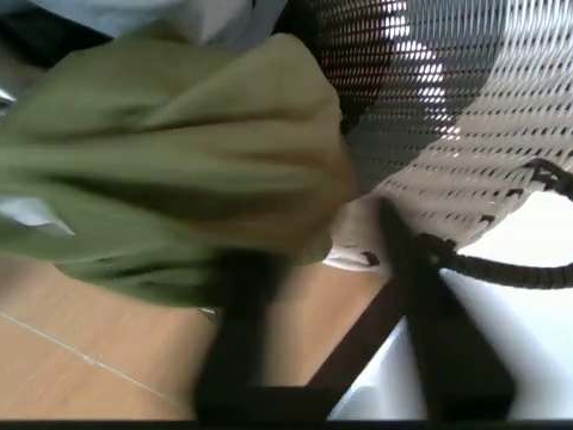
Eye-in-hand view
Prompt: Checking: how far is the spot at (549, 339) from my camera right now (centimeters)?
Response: 64 cm

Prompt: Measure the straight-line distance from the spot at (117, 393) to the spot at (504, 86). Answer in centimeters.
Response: 73 cm

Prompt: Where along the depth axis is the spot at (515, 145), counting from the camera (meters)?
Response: 0.35 m

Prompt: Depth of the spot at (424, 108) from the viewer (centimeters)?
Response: 48 cm

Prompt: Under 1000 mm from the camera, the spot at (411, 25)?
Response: yes

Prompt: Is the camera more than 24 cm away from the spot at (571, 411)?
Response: yes

